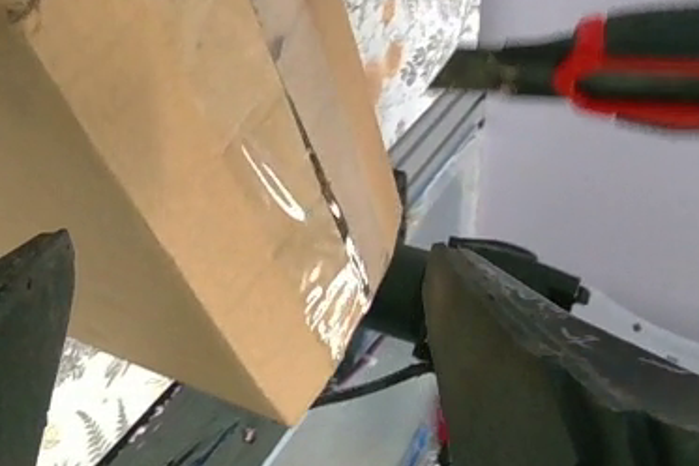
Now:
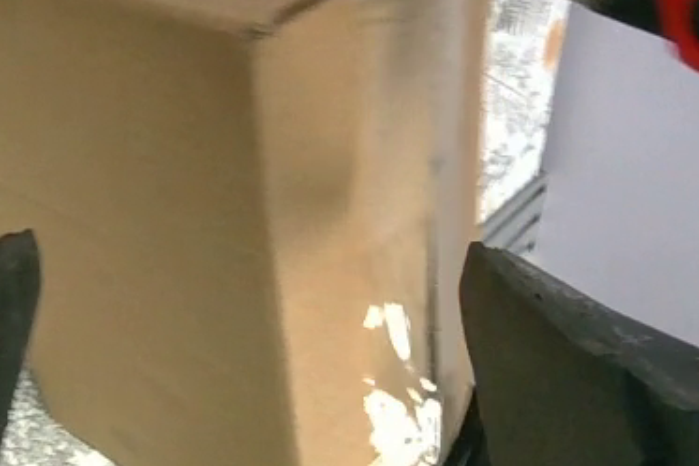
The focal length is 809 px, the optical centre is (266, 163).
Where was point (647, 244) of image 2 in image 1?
hidden
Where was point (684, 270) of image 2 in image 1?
hidden
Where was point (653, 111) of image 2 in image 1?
out of view
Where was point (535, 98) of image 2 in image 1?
out of view
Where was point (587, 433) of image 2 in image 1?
on the gripper
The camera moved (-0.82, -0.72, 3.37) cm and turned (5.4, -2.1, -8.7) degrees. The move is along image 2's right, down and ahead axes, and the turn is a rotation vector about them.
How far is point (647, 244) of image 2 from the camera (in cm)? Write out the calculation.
In image 1: hidden, so can't triangulate
Estimated depth ≈ 69.8 cm
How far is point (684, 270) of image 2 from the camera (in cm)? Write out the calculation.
In image 1: hidden, so can't triangulate
Estimated depth ≈ 68.5 cm
